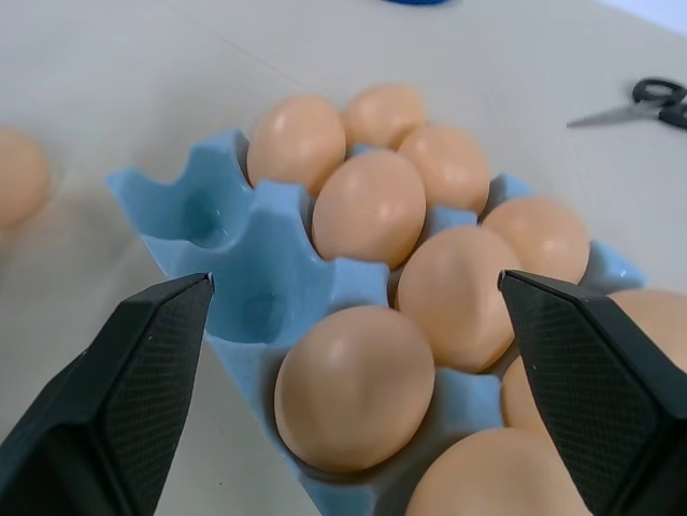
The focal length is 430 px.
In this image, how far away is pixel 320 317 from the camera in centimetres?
14.6

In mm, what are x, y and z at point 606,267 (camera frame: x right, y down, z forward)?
(106, 4, 172)

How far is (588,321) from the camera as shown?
0.231 ft

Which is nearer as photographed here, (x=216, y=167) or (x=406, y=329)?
(x=406, y=329)

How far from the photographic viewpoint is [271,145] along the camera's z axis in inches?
7.32

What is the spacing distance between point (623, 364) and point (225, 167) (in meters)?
0.166

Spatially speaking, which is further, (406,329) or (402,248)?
(402,248)

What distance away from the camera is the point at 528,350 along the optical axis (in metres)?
0.091

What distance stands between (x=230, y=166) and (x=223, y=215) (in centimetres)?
2.2

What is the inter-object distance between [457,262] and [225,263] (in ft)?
0.273

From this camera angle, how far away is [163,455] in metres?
0.073

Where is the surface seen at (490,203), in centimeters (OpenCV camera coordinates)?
(6.7, -2.5, 19.4)

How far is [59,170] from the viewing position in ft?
0.674

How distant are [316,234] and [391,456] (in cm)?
8.5

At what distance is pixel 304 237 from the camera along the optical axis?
167 millimetres

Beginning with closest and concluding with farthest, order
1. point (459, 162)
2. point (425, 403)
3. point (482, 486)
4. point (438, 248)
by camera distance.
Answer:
point (482, 486), point (425, 403), point (438, 248), point (459, 162)

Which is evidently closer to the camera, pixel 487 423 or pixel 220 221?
pixel 487 423

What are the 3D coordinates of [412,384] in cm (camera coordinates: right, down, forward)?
(1.9, 3.6, 12.0)

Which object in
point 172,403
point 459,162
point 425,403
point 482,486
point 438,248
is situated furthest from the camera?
point 459,162

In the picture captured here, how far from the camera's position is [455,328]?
13.7 centimetres

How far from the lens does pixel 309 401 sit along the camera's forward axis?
0.115 meters

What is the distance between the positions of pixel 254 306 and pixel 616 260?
147 mm
